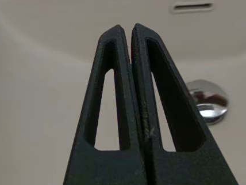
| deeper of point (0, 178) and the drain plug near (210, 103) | the drain plug near (210, 103) |
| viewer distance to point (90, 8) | 49 centimeters |
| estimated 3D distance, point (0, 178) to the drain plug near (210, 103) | 29 centimeters |
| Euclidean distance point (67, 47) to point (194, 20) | 19 centimeters |
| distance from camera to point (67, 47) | 51 centimeters |
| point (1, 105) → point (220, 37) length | 33 centimeters |
